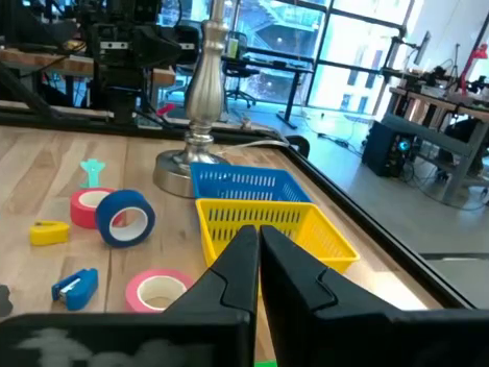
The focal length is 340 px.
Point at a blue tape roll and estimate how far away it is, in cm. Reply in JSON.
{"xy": [126, 201], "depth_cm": 35.8}
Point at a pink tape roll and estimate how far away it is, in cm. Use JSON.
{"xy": [162, 283], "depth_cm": 31.1}
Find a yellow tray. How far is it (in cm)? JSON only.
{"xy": [295, 218], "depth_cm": 42.7}
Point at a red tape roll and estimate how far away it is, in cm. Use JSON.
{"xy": [84, 199], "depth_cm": 41.9}
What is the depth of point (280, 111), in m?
4.80
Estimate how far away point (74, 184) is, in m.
0.49
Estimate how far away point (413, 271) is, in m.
0.43
